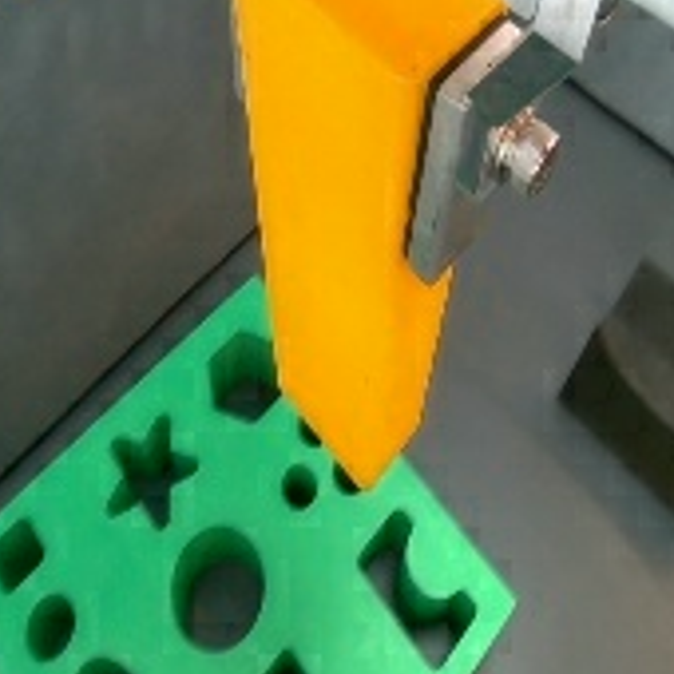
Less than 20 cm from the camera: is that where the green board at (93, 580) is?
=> No.
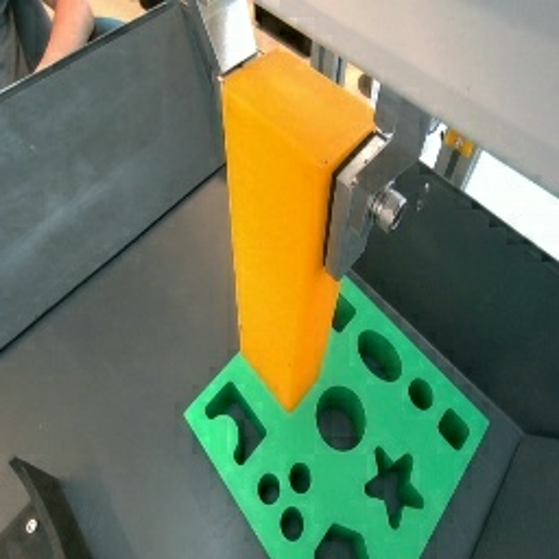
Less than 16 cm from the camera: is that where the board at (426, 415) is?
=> No.
